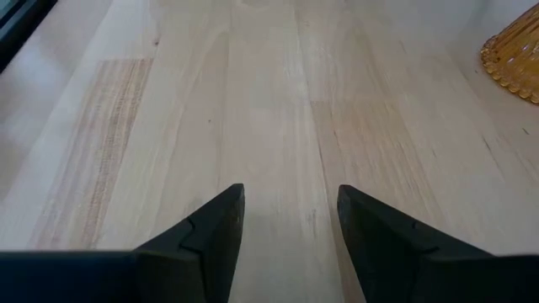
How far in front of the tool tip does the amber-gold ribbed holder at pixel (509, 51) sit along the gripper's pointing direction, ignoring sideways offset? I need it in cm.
roughly 7 centimeters

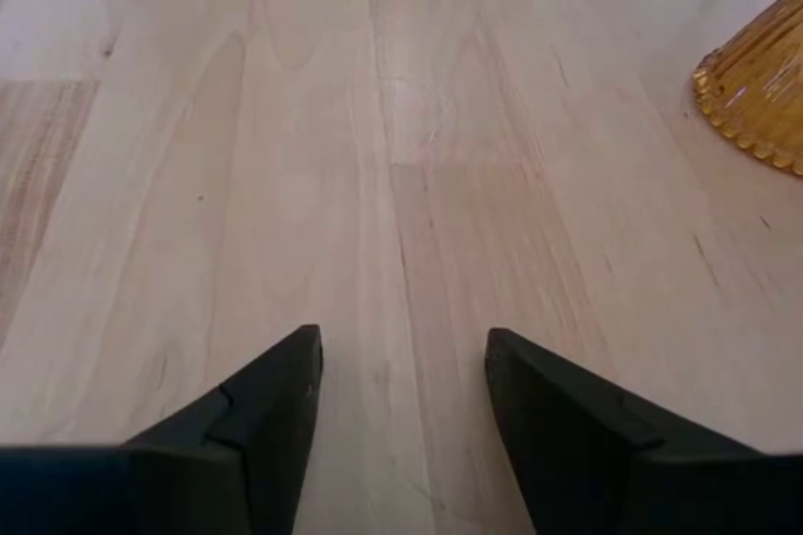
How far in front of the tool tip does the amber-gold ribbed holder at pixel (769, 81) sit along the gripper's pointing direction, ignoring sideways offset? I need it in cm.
roughly 7 centimeters

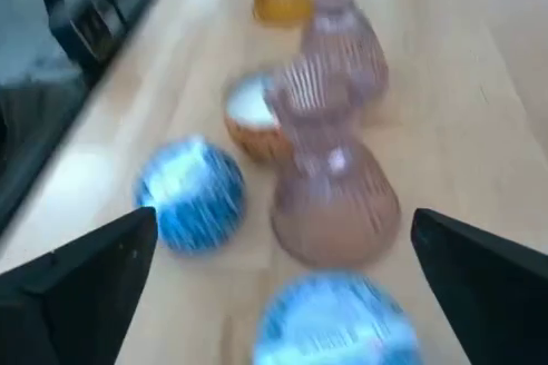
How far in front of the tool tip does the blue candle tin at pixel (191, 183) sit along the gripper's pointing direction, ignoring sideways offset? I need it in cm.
roughly 7 centimeters

